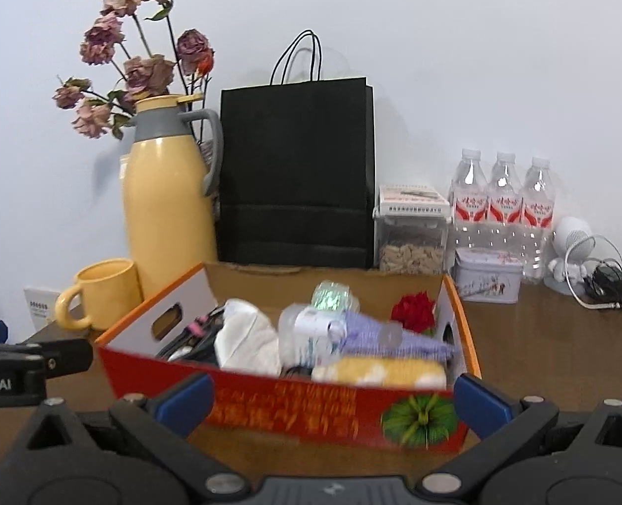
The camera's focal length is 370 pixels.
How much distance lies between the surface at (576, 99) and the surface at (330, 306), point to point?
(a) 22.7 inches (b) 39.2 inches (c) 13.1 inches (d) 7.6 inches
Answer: a
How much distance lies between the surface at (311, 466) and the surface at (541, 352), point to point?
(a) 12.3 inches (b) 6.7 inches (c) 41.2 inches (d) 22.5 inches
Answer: a
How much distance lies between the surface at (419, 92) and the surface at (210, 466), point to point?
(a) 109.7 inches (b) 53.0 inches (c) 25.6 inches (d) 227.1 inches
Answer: c
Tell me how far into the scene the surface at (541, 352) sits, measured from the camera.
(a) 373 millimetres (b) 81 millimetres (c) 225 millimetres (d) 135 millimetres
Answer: a
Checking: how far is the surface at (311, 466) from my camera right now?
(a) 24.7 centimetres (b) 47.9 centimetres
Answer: a
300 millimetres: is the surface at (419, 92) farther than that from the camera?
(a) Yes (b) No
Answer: a
